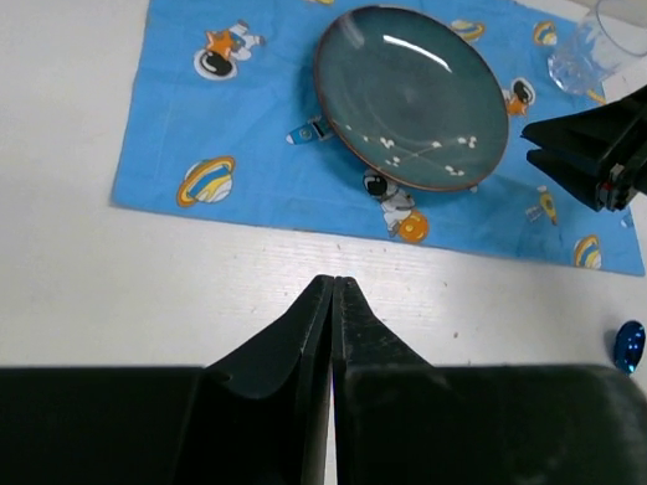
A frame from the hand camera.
The spot at <67, 347> appears at a camera distance of thirty-four centimetres.
From the look of it, the spot at <45, 350> is thirty-three centimetres from the camera.
The camera sees the spot at <179, 197> at a depth of thirty-nine centimetres.
Of the spot at <62, 338> and the spot at <321, 34>, nearest the camera position is the spot at <62, 338>.
The spot at <226, 45> appears at a camera distance of forty-five centimetres.
